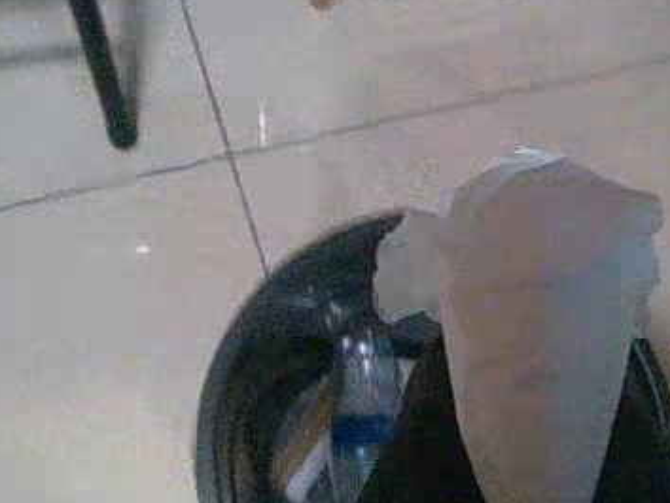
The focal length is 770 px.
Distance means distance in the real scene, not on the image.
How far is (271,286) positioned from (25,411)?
32.3 cm

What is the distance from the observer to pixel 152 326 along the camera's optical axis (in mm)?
658

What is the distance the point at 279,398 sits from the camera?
605 mm

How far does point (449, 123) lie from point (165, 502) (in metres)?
0.417

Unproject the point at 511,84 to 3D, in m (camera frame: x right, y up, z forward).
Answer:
(0.174, 0.165, 0.755)

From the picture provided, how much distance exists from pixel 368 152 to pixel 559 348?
665 mm

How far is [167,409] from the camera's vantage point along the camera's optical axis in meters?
0.637

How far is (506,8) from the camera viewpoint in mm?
784

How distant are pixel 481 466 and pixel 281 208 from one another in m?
0.638

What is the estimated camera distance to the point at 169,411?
2.087ft

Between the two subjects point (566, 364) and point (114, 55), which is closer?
point (566, 364)

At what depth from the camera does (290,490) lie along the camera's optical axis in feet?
1.932

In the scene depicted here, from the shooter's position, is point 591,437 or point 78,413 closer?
point 591,437

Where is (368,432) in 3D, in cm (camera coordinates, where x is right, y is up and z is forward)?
(2.3, -12.9, 54.0)

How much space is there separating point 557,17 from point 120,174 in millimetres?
455

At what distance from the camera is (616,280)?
2.40 inches

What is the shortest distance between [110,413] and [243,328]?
0.281 metres

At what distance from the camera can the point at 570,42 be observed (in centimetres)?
77.6

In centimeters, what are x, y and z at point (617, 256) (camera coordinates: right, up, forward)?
(2.3, 0.0, 6.1)

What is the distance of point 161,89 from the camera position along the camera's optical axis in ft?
2.384

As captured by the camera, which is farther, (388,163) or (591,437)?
(388,163)
